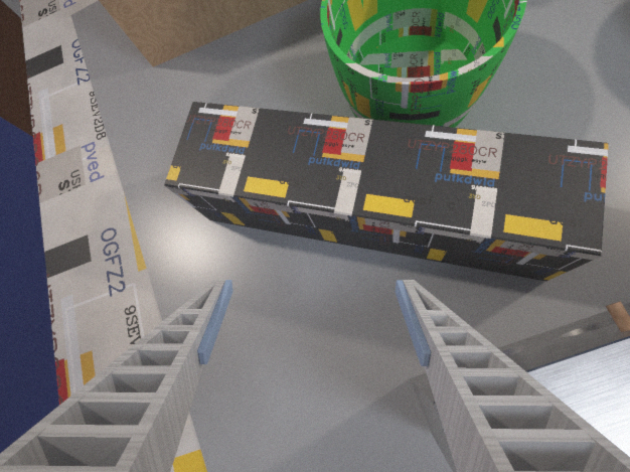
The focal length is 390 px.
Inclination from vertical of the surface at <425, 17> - 10°
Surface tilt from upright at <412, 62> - 90°
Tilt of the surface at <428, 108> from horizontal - 85°
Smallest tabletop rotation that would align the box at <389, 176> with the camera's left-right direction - 13°
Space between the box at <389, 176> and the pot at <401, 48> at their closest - 13mm
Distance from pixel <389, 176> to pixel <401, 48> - 136mm
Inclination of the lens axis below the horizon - 71°
